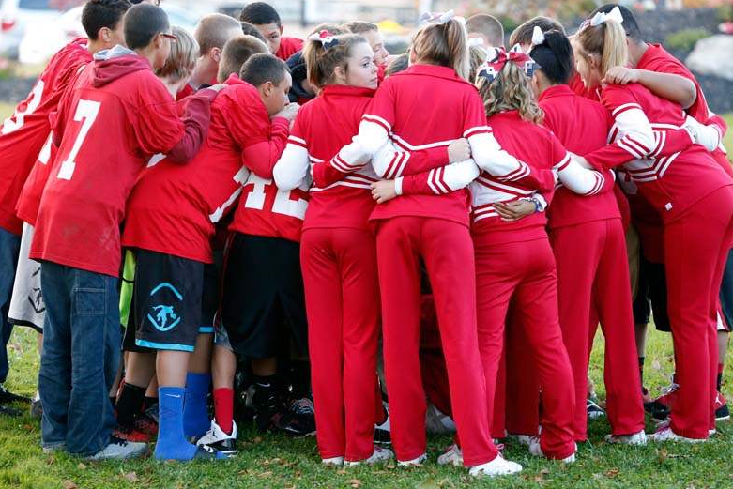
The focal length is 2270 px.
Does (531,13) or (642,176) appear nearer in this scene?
(642,176)

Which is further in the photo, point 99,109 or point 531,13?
point 531,13

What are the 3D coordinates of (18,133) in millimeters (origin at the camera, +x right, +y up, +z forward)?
(-1719, 547, 11169)

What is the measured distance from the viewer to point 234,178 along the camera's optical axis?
10.4 m

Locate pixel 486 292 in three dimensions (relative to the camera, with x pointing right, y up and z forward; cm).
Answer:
(52, -21, 975)

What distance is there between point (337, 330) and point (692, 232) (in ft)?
5.62

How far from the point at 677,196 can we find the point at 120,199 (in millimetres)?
2572

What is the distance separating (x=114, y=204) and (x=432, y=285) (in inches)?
56.3

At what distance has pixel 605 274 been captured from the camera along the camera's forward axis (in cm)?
1034

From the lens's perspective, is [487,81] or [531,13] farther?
[531,13]

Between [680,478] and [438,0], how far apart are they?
57251 millimetres

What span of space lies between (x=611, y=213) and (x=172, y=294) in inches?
79.0

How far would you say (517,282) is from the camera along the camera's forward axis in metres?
9.80

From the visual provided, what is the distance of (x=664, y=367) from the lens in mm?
13608

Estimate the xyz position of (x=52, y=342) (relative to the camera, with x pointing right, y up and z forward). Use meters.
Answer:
(-1.40, -0.44, 10.11)

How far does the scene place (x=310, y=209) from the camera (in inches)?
397

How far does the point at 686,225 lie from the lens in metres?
10.5

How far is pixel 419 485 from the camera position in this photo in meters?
9.24

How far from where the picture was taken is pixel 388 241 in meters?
9.58

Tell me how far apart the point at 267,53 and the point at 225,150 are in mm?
558

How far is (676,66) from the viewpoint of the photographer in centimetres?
1077
